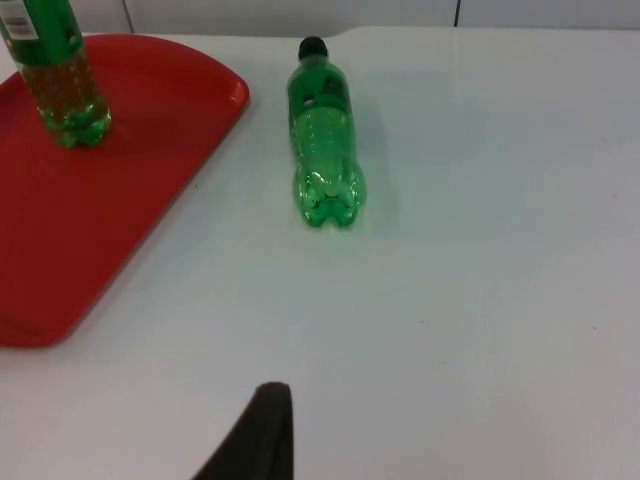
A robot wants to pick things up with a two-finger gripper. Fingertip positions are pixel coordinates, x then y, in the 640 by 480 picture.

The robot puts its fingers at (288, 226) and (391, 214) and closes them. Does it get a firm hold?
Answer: No

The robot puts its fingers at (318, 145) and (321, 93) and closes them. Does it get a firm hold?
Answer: No

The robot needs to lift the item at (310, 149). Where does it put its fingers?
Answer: [[278, 121], [361, 114]]

